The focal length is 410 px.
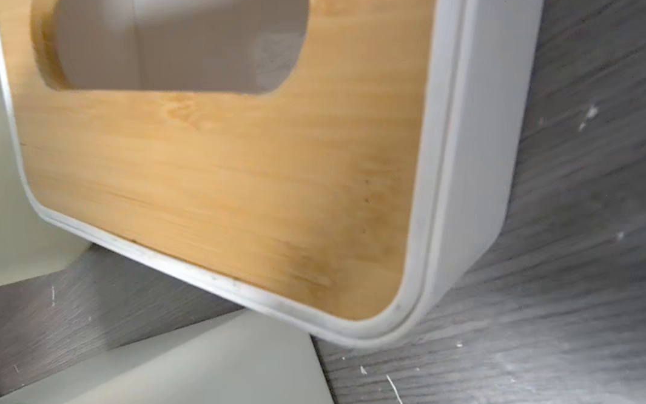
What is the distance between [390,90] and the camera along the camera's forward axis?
0.241 feet

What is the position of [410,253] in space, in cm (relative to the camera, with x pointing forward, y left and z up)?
(7.5, -1.6, -0.9)

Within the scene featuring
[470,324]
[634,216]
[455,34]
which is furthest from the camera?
[470,324]

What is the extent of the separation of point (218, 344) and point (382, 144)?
9.6 cm

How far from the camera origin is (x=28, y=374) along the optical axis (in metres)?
0.421

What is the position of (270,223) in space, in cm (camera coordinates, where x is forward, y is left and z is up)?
(9.4, 1.2, -0.5)

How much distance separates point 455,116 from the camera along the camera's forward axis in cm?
7.3

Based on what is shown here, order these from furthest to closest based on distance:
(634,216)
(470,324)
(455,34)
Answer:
1. (470,324)
2. (634,216)
3. (455,34)

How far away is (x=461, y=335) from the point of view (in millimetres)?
129

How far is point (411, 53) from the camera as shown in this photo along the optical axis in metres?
0.071

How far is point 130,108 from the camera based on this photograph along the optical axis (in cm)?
11.9

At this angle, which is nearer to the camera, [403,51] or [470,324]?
[403,51]

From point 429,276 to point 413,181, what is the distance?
1.8cm

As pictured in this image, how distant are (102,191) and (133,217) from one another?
18 millimetres

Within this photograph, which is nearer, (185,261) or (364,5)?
(364,5)

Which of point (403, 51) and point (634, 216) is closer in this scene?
point (403, 51)

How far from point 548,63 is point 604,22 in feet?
0.042

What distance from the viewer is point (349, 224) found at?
3.19 inches

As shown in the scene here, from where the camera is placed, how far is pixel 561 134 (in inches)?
4.19

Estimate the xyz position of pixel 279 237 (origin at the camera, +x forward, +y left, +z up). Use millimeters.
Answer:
(92, 10, -8)

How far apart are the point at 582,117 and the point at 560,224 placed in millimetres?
25

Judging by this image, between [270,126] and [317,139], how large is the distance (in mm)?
13

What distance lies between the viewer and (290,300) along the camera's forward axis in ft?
0.306
